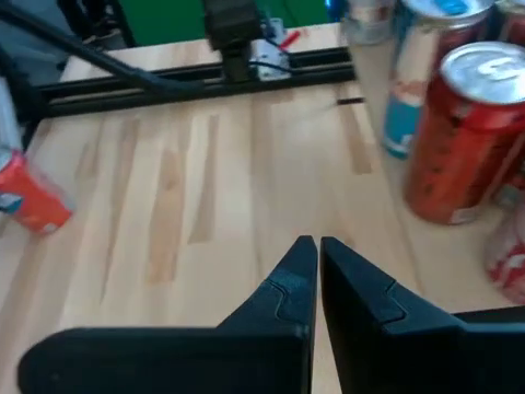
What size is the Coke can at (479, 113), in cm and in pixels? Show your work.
Actual size ≈ 12.5 cm
Opposite edges: (425, 218), (515, 46)
Size in the image = √((515 - 425)² + (218 - 46)²) = 194 px
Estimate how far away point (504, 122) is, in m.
0.187
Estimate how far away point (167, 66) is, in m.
0.679
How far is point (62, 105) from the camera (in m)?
0.615
